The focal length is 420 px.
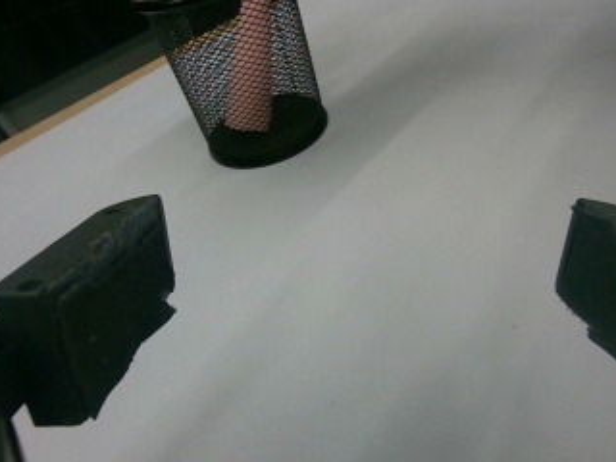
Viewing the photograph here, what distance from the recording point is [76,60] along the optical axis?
1.568m

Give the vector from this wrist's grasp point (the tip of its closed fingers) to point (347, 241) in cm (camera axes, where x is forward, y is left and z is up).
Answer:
(8.6, -0.2, -0.3)

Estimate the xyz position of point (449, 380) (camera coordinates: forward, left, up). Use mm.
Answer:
(137, -48, -50)

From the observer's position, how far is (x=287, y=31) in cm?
23.6

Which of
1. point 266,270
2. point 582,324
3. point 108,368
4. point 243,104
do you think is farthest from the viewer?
point 243,104

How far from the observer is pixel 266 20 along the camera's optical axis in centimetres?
22.3

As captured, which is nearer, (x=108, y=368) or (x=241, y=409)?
(x=108, y=368)

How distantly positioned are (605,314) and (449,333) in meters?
0.080

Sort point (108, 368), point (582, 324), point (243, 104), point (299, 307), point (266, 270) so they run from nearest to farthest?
point (108, 368) → point (582, 324) → point (299, 307) → point (266, 270) → point (243, 104)

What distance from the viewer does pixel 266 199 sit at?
0.776 ft

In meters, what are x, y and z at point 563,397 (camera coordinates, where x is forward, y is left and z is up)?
(0.124, -0.079, -0.052)

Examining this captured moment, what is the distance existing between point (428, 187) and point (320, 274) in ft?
0.241

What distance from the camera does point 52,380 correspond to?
6.5 centimetres

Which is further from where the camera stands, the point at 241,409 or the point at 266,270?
the point at 266,270

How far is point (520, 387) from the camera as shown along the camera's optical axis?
0.424ft

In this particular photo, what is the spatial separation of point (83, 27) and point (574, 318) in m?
1.859

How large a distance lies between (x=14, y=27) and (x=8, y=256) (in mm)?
1572

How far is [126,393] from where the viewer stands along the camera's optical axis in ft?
0.549

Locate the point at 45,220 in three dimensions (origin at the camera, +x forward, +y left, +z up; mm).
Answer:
(280, 169, 7)

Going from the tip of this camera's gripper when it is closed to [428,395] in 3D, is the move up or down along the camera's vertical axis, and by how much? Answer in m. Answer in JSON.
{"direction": "down", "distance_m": 0.053}

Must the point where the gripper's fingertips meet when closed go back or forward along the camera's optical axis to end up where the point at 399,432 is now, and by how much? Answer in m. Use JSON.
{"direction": "forward", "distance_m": 0.019}

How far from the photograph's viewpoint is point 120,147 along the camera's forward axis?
0.333 meters

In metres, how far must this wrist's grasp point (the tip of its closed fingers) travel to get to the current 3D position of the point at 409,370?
0.060

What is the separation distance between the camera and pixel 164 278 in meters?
0.090

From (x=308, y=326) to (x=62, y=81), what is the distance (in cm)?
171.8

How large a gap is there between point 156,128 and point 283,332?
0.240 metres

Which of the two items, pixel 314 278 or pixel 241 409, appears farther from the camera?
pixel 314 278
